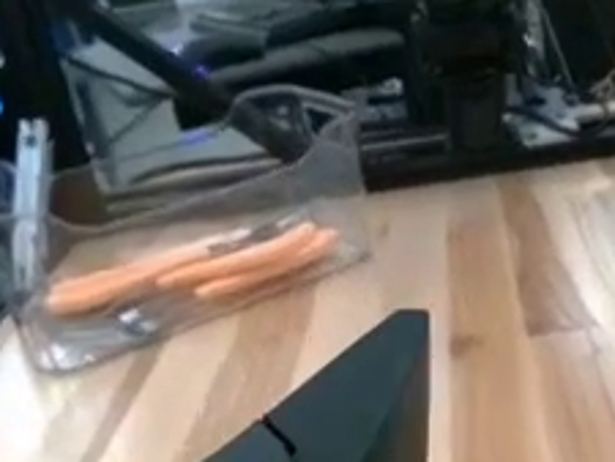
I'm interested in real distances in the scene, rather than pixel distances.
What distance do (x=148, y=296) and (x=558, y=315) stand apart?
233 mm

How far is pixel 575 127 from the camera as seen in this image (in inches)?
27.45

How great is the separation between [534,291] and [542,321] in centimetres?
3.3

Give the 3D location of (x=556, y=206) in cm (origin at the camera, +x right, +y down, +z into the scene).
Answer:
(17.0, -1.7, 59.1)

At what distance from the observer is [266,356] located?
1.559 ft

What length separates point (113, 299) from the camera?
1.760ft

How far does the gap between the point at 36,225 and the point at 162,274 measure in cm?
9.7

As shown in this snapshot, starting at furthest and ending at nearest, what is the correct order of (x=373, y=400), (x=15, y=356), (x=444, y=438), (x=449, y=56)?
(x=449, y=56) > (x=15, y=356) > (x=444, y=438) > (x=373, y=400)

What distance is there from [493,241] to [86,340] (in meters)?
0.246

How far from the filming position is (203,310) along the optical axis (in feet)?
1.741

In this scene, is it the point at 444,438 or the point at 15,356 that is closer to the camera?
the point at 444,438

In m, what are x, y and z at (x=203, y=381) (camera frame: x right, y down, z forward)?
(-0.050, 0.075, 0.465)

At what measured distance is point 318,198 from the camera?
0.556m

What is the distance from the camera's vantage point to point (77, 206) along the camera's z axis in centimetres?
68.3

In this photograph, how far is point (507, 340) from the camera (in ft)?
1.450

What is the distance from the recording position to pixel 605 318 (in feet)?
1.439

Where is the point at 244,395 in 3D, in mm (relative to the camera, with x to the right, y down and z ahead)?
(-28, 79, 445)

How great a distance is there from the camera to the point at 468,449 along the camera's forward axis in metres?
0.367

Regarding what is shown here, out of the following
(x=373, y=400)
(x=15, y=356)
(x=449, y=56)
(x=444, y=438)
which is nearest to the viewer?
(x=373, y=400)

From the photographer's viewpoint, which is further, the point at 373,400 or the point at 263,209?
the point at 263,209

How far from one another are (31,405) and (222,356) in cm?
9.6

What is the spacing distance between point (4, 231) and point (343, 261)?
20.6 cm
